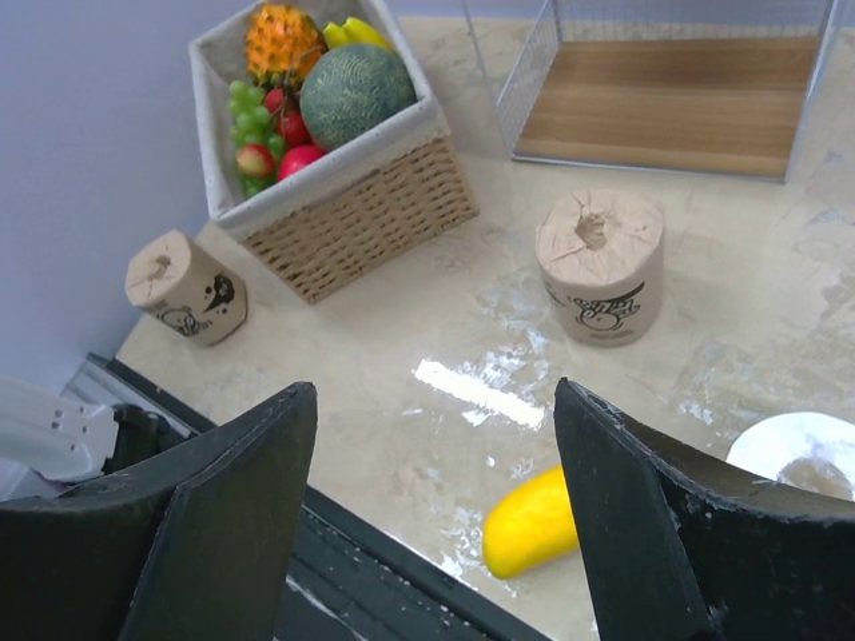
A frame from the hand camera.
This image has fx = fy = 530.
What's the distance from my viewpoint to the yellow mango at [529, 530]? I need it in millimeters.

417

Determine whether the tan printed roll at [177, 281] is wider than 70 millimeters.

yes

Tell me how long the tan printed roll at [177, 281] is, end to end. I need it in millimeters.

146

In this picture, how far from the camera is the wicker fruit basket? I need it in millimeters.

562

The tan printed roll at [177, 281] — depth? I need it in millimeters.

606

